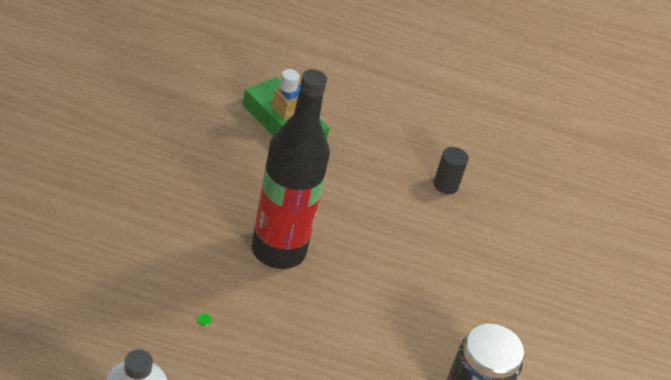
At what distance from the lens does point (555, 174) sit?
1.799 metres

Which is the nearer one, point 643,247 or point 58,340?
point 58,340

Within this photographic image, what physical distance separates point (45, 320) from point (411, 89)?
0.722 meters

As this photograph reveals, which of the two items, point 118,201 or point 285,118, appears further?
point 285,118

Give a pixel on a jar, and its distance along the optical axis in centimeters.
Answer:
[488,355], 139.0 centimeters

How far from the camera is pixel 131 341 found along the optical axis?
1446mm

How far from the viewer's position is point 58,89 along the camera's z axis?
1.742 m

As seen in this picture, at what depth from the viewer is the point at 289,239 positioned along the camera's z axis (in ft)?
5.019

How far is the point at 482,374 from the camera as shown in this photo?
4.554 feet

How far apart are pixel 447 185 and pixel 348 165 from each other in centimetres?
14.8

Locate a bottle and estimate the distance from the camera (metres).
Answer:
[293,180], 1.454 metres

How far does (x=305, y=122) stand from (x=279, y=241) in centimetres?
19.2

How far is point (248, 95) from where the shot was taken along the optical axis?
176.4 centimetres

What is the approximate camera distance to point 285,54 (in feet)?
6.207

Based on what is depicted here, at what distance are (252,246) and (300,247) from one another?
0.073m

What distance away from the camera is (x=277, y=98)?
172.6 centimetres

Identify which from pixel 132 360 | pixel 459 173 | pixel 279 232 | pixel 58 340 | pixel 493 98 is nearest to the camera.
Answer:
pixel 132 360

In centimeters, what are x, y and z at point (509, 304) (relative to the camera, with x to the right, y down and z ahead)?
(23.6, 15.5, 159.6)

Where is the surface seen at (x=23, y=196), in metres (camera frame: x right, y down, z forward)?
(-0.418, 0.009, 1.582)
